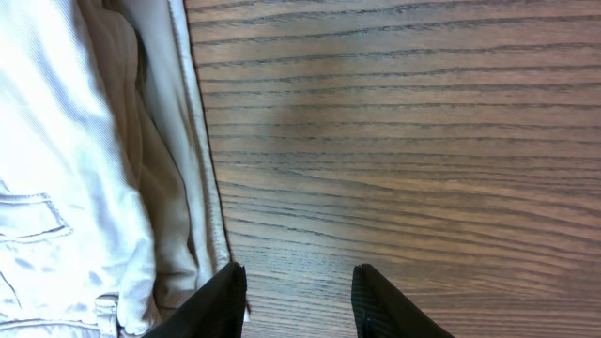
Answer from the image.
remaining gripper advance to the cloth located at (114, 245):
6 centimeters
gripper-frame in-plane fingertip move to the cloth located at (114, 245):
left 10 centimeters and down 4 centimeters
